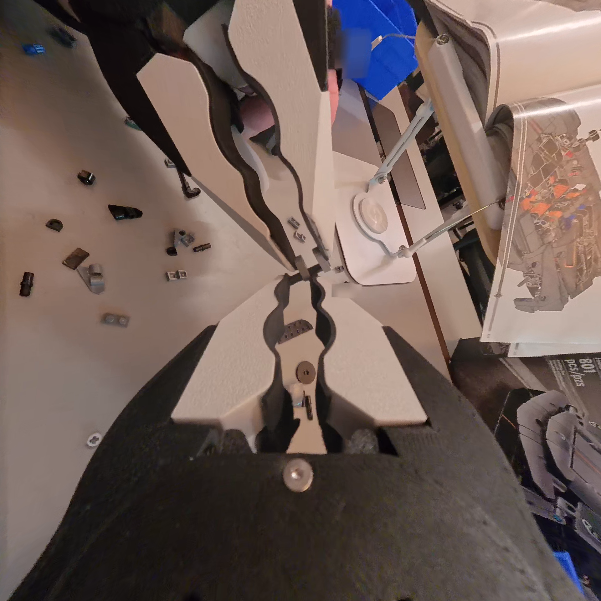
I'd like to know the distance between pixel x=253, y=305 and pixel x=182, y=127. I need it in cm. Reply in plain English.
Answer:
The real-world distance between pixel x=253, y=305 and pixel x=182, y=127 is approximately 8.0 cm.
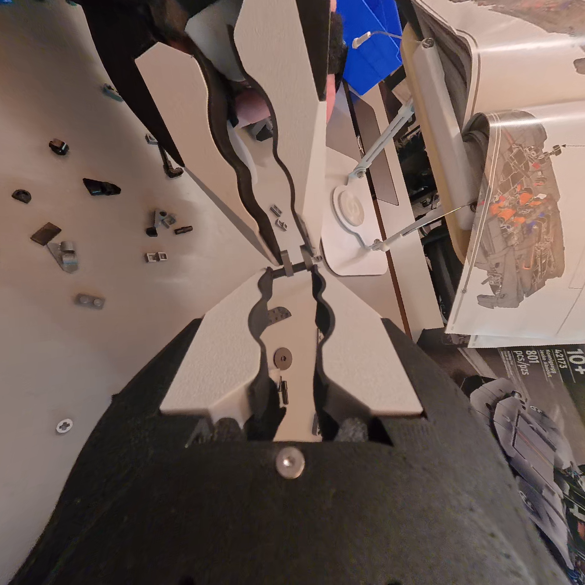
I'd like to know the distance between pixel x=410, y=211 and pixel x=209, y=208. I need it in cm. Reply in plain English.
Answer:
The real-world distance between pixel x=410, y=211 and pixel x=209, y=208 is approximately 50.9 cm.
